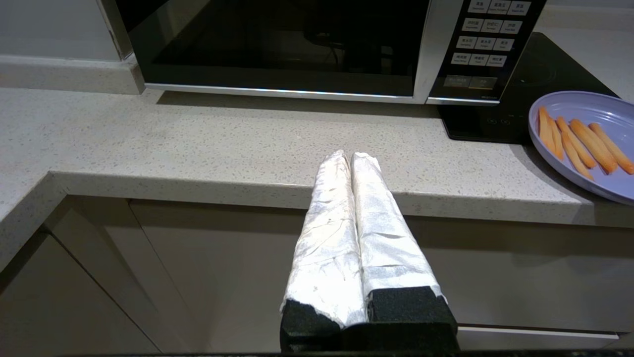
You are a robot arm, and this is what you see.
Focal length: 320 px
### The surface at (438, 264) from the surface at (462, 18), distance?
307 mm

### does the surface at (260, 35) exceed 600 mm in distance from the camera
no

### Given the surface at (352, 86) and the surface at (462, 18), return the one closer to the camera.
the surface at (462, 18)

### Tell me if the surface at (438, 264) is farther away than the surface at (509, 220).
yes

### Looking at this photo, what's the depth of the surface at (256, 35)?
389 mm

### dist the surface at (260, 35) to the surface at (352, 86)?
130 mm

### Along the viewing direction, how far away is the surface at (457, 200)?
353 mm

